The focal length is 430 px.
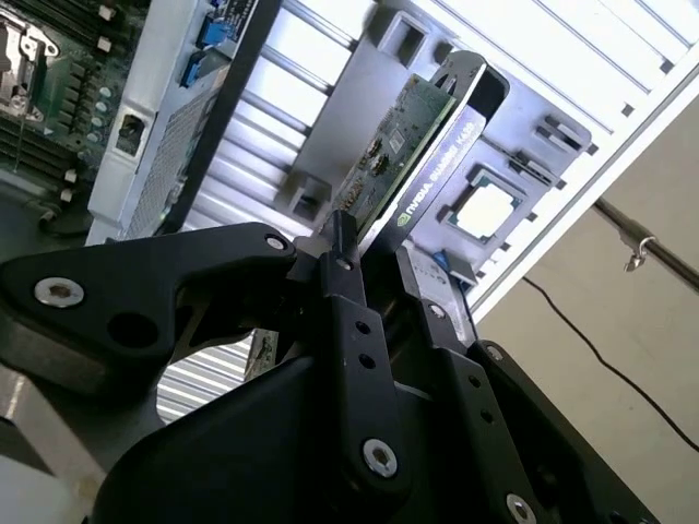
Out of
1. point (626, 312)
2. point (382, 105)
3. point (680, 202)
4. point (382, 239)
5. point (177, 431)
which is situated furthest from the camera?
point (626, 312)

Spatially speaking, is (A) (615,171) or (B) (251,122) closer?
(B) (251,122)

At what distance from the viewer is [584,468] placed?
0.08 m

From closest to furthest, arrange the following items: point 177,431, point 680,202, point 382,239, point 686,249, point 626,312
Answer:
point 177,431, point 382,239, point 680,202, point 686,249, point 626,312

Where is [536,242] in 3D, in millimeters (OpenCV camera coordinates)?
(192, -19, 439)

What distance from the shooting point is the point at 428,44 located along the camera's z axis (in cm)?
33.4

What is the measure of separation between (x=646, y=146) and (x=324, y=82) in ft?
0.96

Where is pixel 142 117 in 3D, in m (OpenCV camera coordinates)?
(-0.097, -0.068, 0.202)

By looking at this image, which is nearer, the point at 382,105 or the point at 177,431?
the point at 177,431

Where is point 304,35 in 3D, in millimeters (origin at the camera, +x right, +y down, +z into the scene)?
(-35, -177, 337)

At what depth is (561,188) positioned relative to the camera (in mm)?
407

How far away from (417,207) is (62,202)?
36.6 cm

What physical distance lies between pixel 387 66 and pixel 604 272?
4.575 feet

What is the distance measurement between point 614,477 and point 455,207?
1.101 feet

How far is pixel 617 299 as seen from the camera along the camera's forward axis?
1509mm

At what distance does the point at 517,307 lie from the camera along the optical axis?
1.51 m

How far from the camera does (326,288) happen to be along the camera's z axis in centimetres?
10.0

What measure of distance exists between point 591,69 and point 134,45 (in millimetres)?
361

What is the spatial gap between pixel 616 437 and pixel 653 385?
330mm

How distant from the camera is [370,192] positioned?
0.14m

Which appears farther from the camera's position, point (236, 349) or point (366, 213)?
point (236, 349)

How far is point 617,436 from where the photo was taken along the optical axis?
1914 mm

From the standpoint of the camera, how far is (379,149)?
0.504 ft
